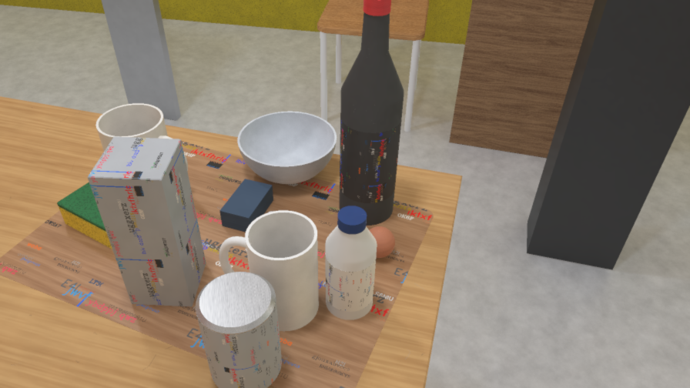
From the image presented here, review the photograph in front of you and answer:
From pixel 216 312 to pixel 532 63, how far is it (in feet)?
6.30

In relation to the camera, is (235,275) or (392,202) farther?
(392,202)

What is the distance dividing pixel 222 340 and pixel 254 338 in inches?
1.13

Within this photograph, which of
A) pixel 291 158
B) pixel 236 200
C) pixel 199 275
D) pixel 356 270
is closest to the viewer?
pixel 356 270

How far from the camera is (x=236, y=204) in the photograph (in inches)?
29.49

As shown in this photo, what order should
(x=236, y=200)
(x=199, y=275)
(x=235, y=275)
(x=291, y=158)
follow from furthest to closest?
(x=291, y=158)
(x=236, y=200)
(x=199, y=275)
(x=235, y=275)

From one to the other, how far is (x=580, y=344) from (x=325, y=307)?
1261 mm

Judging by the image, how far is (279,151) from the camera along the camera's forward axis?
878mm

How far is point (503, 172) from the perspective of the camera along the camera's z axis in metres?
2.29

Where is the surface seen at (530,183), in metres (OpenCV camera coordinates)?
(0.741, -0.041, 2.231)

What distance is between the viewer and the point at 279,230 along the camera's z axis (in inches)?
24.60

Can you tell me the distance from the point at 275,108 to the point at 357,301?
6.945 feet

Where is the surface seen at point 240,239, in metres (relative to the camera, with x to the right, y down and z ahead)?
(-0.111, 0.049, 0.596)

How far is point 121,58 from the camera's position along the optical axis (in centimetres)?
240.4

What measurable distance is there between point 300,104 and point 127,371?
2.18m

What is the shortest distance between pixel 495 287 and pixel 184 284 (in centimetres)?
137.3

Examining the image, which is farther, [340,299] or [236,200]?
[236,200]

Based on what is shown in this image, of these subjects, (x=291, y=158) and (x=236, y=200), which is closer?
(x=236, y=200)

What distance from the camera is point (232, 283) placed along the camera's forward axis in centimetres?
53.4

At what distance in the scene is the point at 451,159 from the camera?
2347mm

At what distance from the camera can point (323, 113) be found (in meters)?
2.52

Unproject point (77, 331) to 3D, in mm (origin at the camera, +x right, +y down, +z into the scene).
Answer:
(-297, 152, 621)

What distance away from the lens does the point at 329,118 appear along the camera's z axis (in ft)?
8.46
